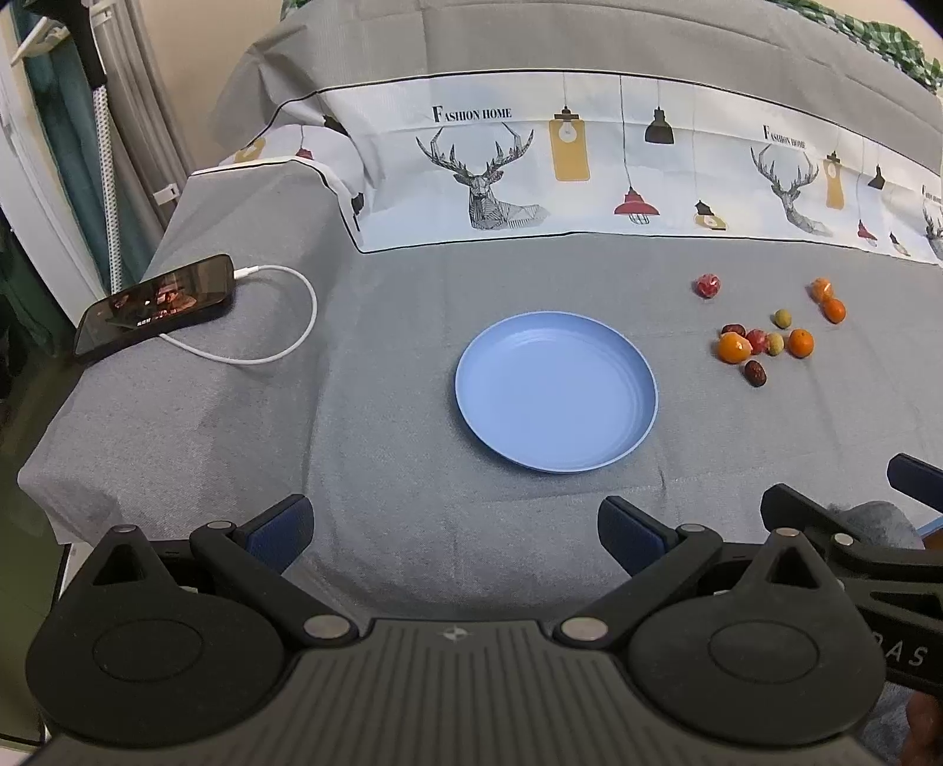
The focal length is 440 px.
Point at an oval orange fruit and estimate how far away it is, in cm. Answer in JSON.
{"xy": [800, 339], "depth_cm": 43.1}
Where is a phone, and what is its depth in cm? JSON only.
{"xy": [191, 293], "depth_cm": 31.2}
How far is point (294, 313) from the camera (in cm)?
37.8
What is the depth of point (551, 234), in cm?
61.3
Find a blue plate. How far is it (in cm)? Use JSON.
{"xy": [551, 389], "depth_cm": 43.4}
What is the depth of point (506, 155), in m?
0.638
